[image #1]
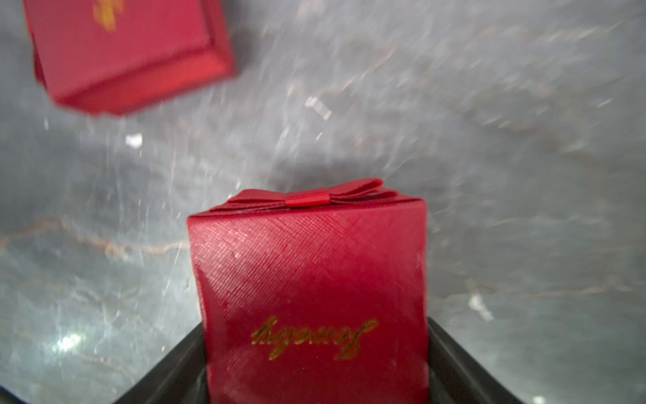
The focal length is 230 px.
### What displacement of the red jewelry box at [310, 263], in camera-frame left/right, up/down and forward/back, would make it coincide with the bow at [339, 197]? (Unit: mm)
10 millimetres right / 20 millimetres up / 5 millimetres forward

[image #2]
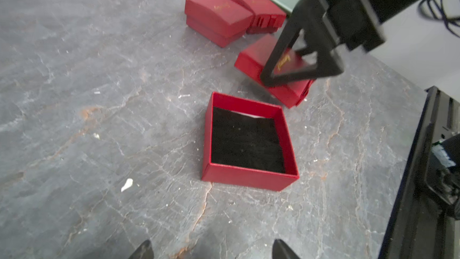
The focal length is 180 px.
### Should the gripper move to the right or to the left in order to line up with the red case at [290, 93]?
Right

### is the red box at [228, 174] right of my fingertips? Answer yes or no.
Yes

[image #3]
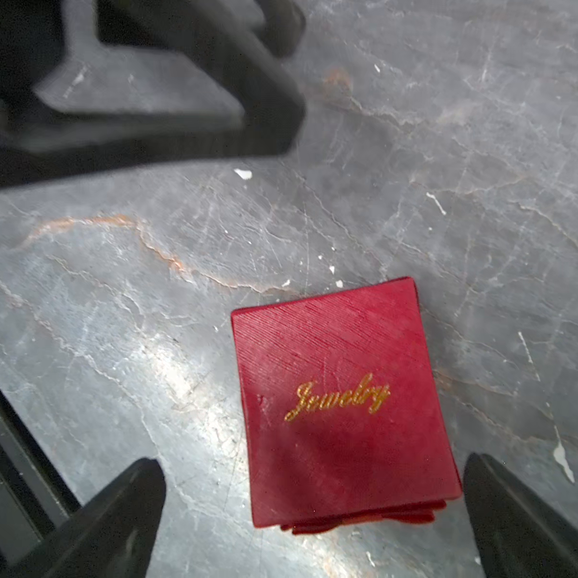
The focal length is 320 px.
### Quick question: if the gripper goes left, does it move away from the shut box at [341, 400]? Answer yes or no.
Yes

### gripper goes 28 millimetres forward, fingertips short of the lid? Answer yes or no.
Yes

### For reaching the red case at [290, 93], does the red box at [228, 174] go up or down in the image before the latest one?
Up

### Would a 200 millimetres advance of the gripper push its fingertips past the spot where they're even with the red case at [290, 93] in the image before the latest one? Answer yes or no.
Yes

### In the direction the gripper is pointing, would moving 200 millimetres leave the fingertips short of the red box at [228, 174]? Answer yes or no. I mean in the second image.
No

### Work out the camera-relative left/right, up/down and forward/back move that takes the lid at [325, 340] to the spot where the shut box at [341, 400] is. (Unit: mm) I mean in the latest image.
6 millimetres right / 23 millimetres down / 6 millimetres back

